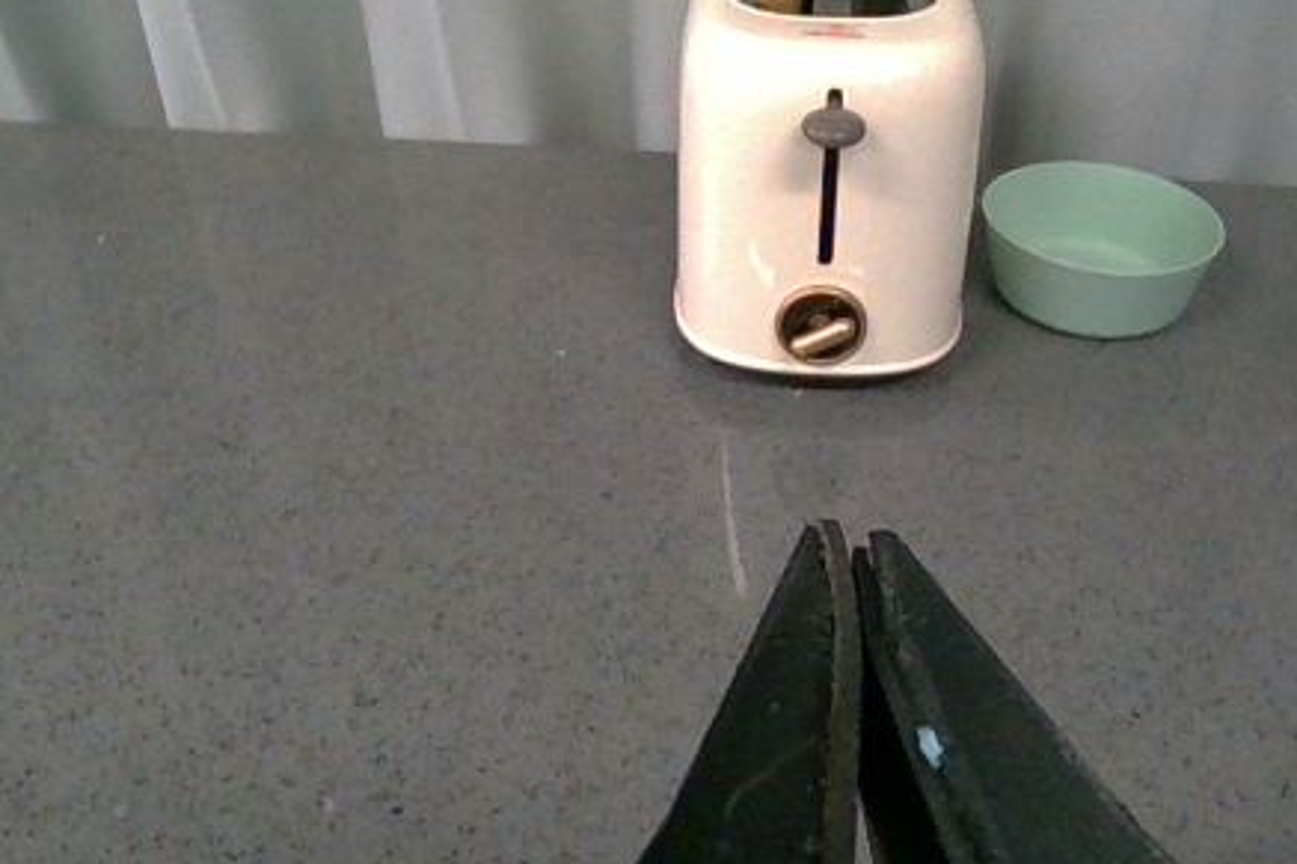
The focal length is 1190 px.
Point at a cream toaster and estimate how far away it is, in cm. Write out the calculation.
Location: (832, 117)
Endpoints: (682, 141), (978, 149)
Apparent size = √((978 − 682)² + (149 − 141)²) = 296 px
Real size ≈ 12.2 cm
Distance from the camera = focal length × real size / apparent size = 1190 × 12.2 / 296 = 49.0 cm
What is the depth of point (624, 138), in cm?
77.3
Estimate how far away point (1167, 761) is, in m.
0.375
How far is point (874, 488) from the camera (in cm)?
48.8
